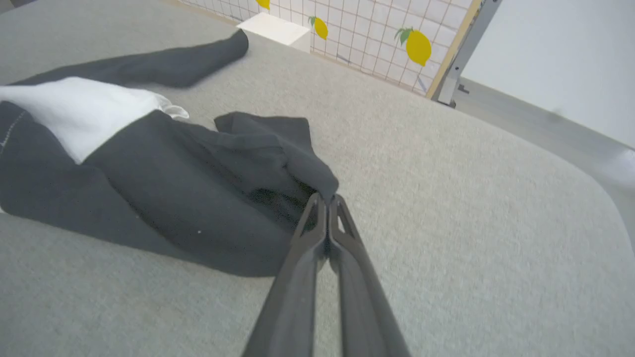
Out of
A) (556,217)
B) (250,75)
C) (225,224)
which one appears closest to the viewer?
(225,224)

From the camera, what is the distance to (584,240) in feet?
0.778

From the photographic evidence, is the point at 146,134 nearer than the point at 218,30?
Yes

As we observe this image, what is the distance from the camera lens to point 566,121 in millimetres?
831

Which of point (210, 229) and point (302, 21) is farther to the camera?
point (302, 21)

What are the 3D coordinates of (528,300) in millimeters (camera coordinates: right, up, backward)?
(177, -104, -197)

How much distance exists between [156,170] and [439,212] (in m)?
0.249

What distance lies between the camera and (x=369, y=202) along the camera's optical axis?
0.234m

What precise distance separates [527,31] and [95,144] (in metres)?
1.065

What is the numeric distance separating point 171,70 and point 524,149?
18.01 inches

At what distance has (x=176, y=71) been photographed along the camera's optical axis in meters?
0.298

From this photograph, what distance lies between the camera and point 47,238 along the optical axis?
199mm

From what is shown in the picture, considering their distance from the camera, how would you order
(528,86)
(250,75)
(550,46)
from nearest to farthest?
(250,75) < (550,46) < (528,86)

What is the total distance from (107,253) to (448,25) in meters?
0.855

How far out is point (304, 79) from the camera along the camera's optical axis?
0.343m

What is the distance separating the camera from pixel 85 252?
195 millimetres

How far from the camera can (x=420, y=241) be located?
216 mm

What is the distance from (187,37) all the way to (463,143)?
1.407ft

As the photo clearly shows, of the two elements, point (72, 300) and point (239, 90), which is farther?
point (239, 90)

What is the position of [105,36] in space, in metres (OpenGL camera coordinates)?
(-0.321, 0.213, -0.361)

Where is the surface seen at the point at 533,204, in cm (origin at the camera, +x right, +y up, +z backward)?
(23.2, -3.0, -25.5)

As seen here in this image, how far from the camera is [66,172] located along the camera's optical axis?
17.9 centimetres

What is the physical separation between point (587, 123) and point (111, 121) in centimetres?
126.0
